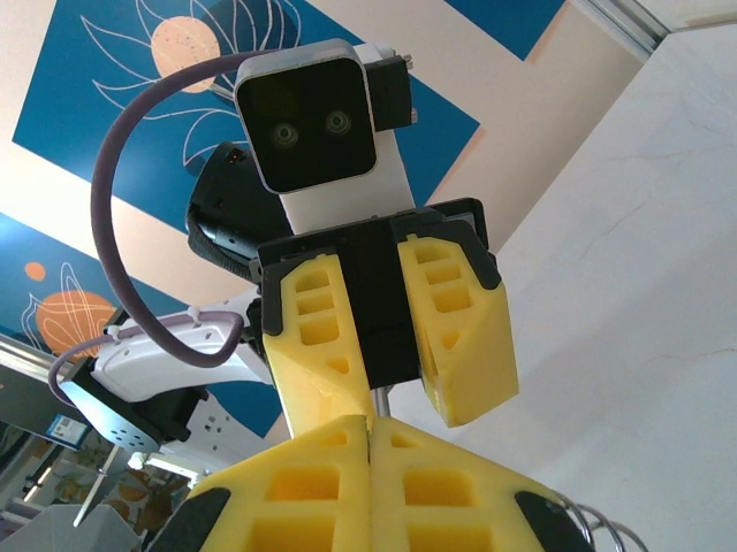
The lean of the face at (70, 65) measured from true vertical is 1 deg.
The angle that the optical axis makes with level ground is 16 deg.
